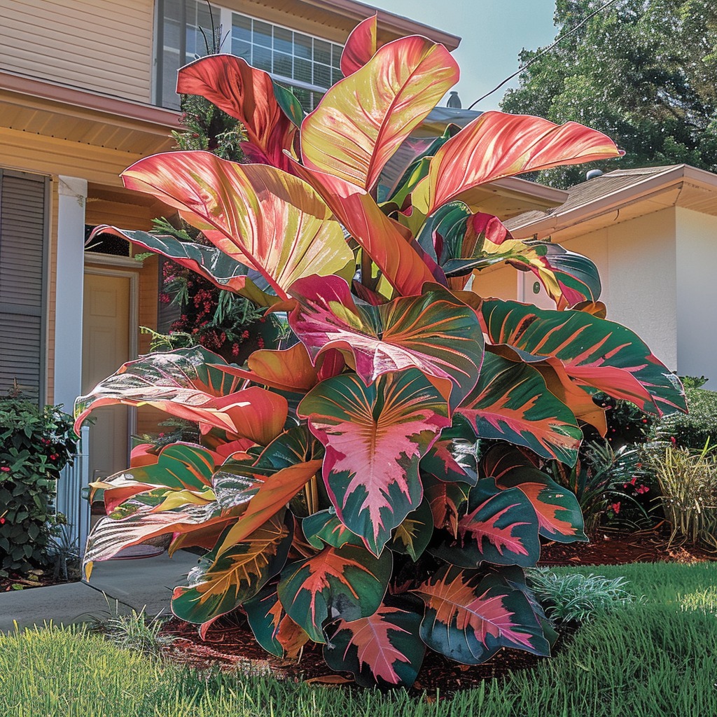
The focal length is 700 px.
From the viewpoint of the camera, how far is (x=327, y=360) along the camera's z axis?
208cm

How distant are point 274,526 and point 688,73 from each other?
24.3 metres

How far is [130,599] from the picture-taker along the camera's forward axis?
345 centimetres

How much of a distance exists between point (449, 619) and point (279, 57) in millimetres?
8323

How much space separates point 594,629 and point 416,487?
1.21 meters

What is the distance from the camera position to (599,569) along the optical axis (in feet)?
13.5

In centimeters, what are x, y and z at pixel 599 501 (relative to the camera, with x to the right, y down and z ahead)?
(191, 114, 555)

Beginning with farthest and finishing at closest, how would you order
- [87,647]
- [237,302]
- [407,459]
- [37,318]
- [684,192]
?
[684,192] > [37,318] > [237,302] > [87,647] > [407,459]

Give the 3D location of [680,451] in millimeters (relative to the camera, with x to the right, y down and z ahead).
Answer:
(2687, 779, 5824)

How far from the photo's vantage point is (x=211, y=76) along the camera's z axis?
7.20 feet

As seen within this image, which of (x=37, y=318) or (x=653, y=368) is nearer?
(x=653, y=368)

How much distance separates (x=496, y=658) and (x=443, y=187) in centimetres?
155

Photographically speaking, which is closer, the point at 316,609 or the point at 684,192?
the point at 316,609

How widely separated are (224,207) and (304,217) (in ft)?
0.78

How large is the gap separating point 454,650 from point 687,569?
2.75 metres

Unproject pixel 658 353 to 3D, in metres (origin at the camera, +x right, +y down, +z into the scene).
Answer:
(4.12, -0.06, 9.59)

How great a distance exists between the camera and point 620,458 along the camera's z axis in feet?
19.0

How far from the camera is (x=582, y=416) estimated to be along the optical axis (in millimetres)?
2434

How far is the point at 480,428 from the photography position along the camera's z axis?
208 cm

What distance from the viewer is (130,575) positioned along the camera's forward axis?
4.20 m

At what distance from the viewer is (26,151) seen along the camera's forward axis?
584 centimetres

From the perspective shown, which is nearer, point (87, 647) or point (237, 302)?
point (87, 647)

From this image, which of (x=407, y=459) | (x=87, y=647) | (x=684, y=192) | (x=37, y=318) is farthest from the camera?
(x=684, y=192)
